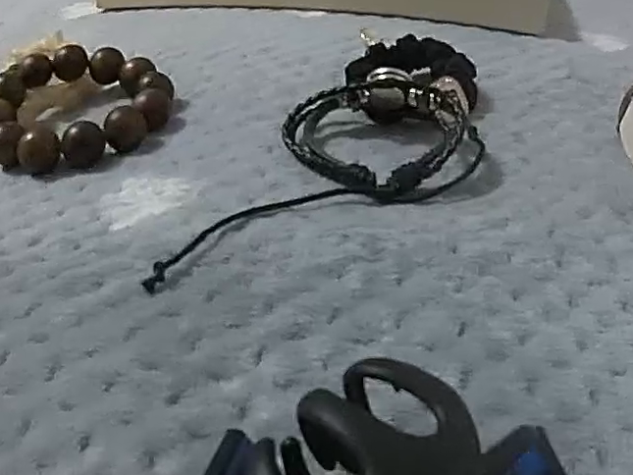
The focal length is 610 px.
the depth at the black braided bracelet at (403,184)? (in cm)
21.6 centimeters
